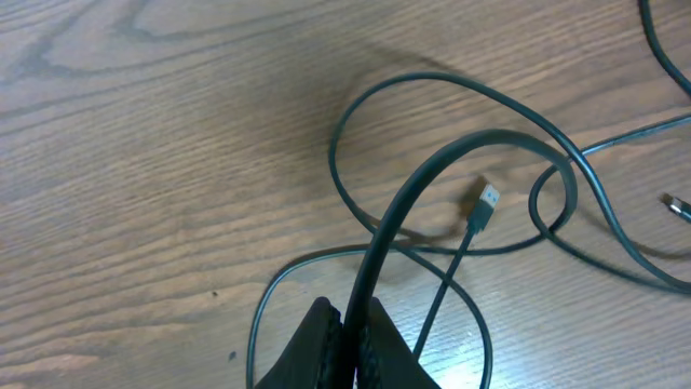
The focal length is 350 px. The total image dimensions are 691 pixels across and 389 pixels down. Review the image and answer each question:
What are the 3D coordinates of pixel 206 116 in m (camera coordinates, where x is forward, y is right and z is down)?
(0.279, -0.113, -0.063)

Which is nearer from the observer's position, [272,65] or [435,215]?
[435,215]

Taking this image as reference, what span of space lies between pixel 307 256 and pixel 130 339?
0.485 feet

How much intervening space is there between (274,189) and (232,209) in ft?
0.117

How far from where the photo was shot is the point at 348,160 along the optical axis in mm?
264

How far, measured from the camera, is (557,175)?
24.9 cm

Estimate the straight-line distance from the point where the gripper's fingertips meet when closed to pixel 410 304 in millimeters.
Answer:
163

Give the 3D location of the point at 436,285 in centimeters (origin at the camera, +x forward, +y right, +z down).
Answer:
(24.6, 6.2, 6.4)

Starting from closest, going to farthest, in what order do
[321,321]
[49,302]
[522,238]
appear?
[321,321]
[522,238]
[49,302]

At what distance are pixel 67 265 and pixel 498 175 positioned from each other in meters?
0.337

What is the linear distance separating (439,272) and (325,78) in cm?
17.0

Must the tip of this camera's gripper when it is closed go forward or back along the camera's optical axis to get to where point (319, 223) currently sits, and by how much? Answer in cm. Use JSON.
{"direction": "forward", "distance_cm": 16.4}

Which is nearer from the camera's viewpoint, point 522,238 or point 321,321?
point 321,321

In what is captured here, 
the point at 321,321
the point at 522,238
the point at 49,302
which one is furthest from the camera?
the point at 49,302

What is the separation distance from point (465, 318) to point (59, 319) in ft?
0.998

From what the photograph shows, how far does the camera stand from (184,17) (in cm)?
29.2

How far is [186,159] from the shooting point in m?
0.275

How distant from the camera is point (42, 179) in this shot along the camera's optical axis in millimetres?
283

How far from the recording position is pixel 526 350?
0.236m

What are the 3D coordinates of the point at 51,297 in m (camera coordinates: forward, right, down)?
(0.269, -0.231, 0.080)

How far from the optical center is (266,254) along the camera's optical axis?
0.260 meters

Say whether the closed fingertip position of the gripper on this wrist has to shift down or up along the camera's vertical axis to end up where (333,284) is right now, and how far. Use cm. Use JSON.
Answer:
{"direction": "down", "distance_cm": 3.1}

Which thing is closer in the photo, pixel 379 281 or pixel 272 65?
pixel 379 281

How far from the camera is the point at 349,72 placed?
273 mm

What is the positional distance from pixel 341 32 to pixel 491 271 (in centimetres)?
21.3

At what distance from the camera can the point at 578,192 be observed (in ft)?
0.808

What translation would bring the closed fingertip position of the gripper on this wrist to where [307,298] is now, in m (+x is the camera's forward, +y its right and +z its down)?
(0.158, -0.029, 0.041)
